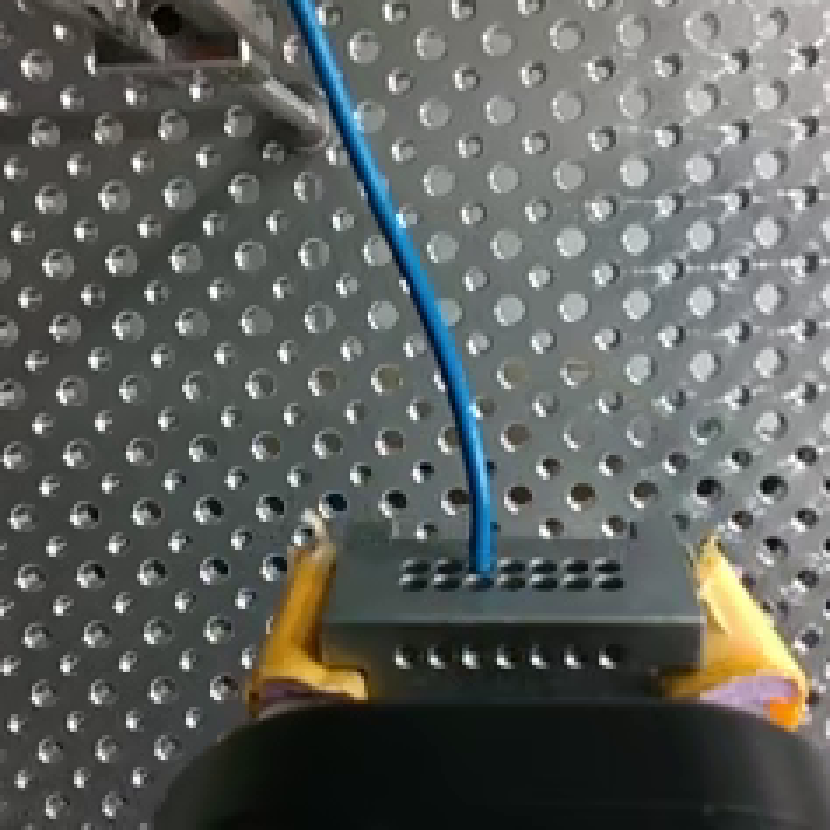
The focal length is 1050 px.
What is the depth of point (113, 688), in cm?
35.3
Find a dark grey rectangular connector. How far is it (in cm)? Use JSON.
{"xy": [565, 628], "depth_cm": 11.6}
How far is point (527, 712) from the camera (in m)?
0.085
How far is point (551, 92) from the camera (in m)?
0.318
